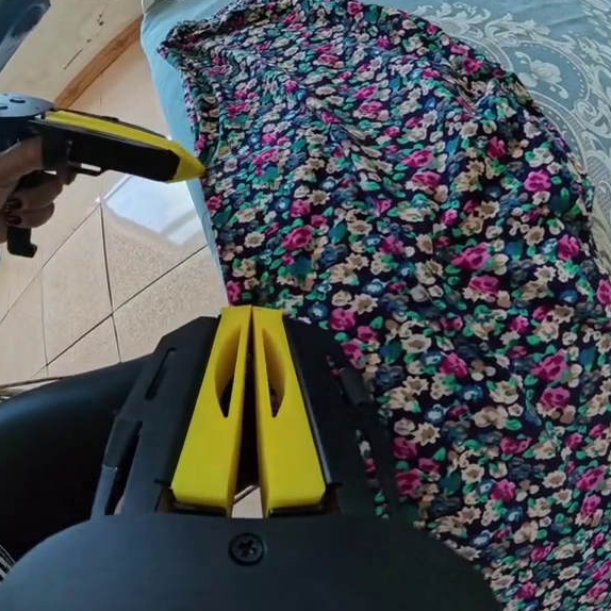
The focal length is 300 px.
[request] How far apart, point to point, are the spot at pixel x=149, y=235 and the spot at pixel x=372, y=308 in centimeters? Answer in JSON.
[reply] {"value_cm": 109.3}
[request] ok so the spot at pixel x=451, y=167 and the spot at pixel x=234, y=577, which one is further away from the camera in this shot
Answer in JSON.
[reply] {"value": "spot at pixel x=451, y=167"}
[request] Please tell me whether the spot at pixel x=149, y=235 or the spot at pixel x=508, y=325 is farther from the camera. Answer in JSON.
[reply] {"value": "spot at pixel x=149, y=235"}
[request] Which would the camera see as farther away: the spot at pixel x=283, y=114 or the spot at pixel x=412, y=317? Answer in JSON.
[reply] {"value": "spot at pixel x=283, y=114"}
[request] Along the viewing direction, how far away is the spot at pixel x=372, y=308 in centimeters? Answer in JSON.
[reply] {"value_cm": 17.6}
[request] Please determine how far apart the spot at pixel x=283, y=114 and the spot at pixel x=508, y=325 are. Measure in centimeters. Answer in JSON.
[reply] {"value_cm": 22.2}
